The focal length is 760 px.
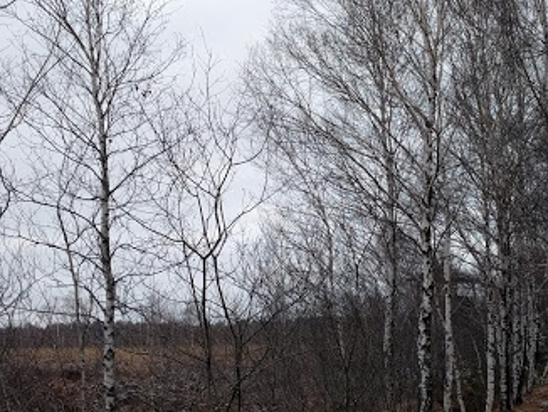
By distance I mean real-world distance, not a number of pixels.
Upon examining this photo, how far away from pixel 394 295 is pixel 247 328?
29.4ft

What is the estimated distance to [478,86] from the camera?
47.4 ft

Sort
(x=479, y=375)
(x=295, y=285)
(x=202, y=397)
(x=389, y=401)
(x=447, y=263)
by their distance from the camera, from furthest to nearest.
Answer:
(x=479, y=375), (x=447, y=263), (x=389, y=401), (x=202, y=397), (x=295, y=285)

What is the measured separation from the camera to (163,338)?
9.66 m

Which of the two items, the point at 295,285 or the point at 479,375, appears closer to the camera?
the point at 295,285

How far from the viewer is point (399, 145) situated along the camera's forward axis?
13.6 metres

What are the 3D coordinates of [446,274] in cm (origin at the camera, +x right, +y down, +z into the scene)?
(392, 156, 1699)

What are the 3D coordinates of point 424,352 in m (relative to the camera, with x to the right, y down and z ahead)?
(2.49, 2.42, 12.35)

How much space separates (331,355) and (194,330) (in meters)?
3.18

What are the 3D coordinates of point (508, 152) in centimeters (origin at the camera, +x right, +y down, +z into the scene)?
(462, -106, 1471)

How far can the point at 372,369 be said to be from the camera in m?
9.30

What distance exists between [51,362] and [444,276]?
35.2 feet

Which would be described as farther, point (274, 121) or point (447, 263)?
point (447, 263)

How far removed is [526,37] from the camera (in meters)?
9.33

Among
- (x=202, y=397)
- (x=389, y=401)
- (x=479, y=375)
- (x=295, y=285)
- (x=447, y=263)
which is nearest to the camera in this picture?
(x=295, y=285)

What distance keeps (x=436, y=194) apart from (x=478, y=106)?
278cm

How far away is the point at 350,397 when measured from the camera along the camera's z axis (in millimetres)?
7110

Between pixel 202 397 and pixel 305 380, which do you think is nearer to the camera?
pixel 202 397

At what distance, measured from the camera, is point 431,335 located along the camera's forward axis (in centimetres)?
1279

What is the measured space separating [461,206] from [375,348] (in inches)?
225

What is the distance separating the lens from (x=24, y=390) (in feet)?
42.3

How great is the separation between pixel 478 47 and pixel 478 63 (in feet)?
1.08

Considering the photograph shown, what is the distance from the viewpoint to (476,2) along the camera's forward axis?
13203 millimetres
